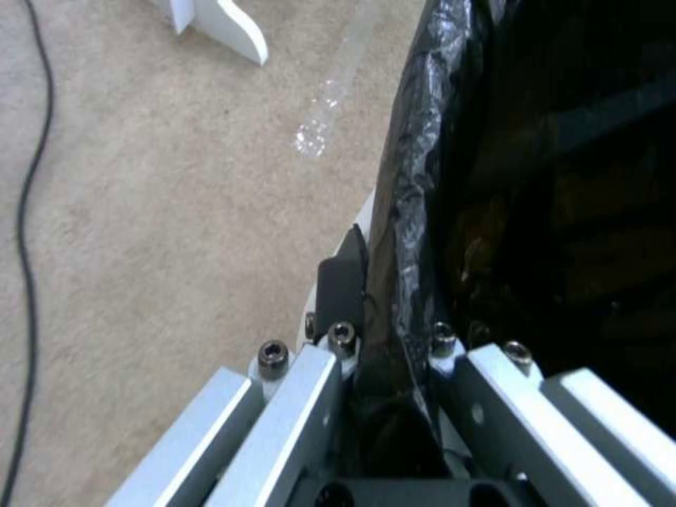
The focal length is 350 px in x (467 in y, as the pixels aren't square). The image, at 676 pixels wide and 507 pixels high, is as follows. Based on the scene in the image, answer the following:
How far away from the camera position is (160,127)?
513mm

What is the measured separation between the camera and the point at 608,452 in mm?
67

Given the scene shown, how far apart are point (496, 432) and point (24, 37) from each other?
2.447 ft

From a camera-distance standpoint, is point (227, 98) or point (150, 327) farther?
point (227, 98)

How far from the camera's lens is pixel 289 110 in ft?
1.870

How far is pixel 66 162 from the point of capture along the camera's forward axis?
464 mm

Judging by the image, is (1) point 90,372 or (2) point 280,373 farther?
(1) point 90,372

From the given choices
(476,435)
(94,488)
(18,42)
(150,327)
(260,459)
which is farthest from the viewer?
(18,42)

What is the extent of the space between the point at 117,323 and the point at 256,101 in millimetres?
326

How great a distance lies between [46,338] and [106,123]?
243mm

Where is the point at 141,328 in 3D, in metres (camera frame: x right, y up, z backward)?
(-0.233, -0.067, -0.405)

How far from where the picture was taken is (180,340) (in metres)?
0.408

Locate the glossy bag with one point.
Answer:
(408, 210)

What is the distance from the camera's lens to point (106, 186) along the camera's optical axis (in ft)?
1.516

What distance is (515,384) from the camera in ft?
0.250

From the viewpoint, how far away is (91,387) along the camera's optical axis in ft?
1.228

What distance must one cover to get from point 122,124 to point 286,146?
0.786 ft

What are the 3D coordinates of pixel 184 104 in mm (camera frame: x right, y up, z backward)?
(-240, 175, -537)
